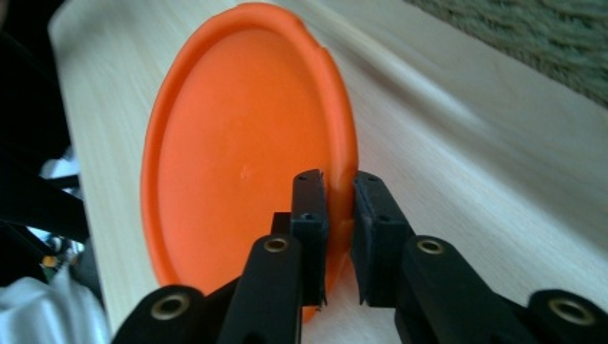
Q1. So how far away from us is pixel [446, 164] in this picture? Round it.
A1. roughly 13 cm

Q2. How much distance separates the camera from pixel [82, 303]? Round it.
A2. roughly 30 cm

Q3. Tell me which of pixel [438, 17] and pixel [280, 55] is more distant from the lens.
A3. pixel [438, 17]

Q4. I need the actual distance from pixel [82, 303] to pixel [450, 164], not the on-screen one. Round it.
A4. roughly 35 cm

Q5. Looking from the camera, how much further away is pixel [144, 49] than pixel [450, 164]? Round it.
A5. roughly 16 cm

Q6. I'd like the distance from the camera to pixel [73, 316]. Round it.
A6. roughly 30 cm

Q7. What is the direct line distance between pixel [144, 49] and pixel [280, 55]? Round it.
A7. roughly 23 cm

